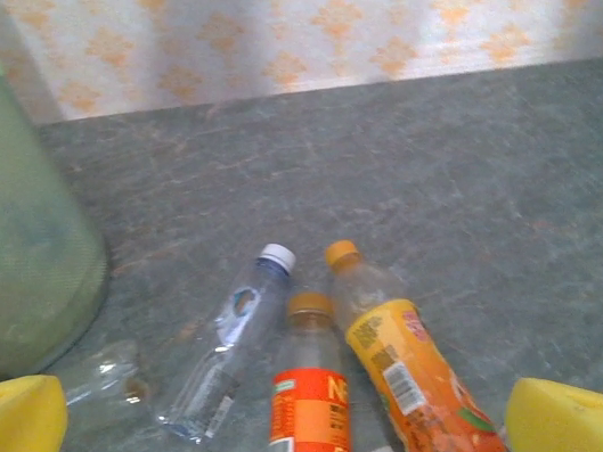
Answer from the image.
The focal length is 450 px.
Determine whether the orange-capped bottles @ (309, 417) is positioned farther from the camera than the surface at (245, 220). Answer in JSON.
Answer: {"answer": false}
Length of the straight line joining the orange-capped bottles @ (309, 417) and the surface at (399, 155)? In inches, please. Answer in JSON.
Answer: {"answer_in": 12.9}
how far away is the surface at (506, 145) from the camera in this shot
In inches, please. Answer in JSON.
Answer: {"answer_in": 20.6}
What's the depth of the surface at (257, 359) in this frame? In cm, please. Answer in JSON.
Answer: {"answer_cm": 37.6}
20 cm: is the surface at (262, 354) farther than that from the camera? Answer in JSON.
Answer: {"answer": true}
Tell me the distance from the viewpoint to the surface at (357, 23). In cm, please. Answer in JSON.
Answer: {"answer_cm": 54.9}
